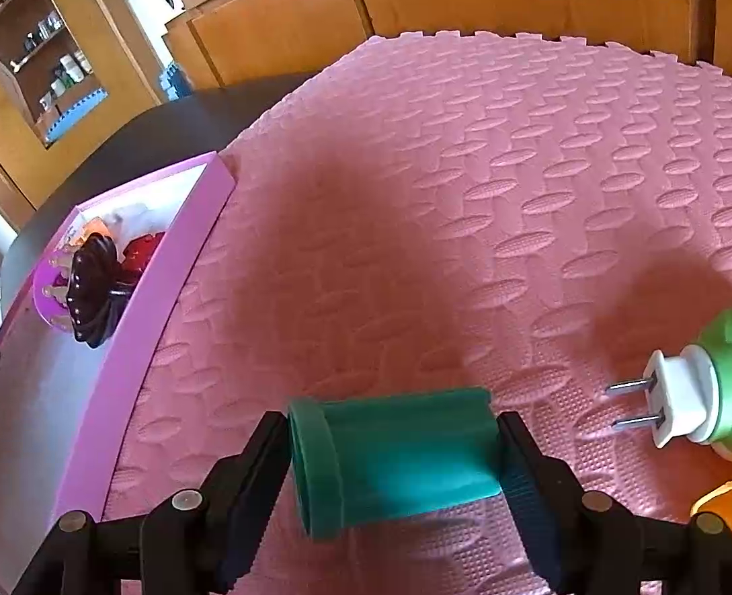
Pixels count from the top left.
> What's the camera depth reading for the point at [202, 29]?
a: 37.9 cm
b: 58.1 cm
b
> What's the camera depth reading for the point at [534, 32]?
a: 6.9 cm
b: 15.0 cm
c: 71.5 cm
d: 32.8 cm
d
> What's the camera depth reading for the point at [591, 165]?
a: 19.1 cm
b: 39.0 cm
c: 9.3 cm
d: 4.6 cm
a
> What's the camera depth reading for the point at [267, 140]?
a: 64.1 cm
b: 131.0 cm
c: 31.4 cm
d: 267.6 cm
c
